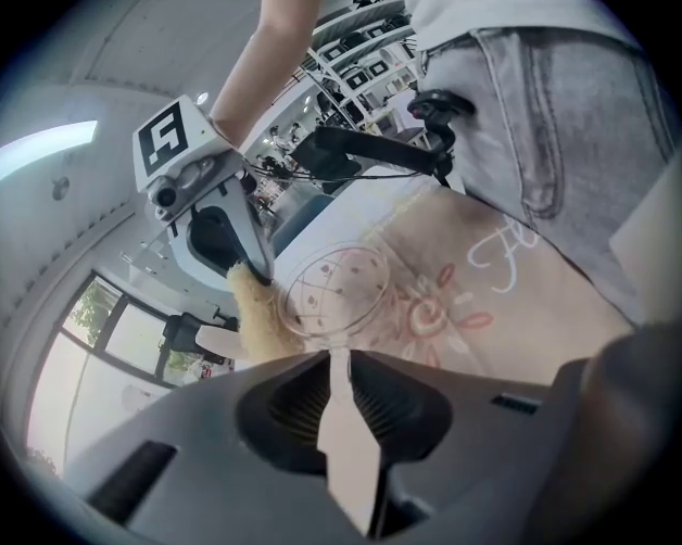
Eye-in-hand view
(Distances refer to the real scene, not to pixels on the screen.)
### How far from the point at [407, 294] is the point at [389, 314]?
0.030 m

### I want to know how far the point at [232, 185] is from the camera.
0.121 m

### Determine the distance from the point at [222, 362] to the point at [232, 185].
2.179 m

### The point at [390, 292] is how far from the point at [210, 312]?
2.303 m

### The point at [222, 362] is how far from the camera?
1.501 m

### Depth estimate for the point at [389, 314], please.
0.176 m

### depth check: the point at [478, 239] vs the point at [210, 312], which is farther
the point at [210, 312]

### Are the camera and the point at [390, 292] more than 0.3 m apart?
no

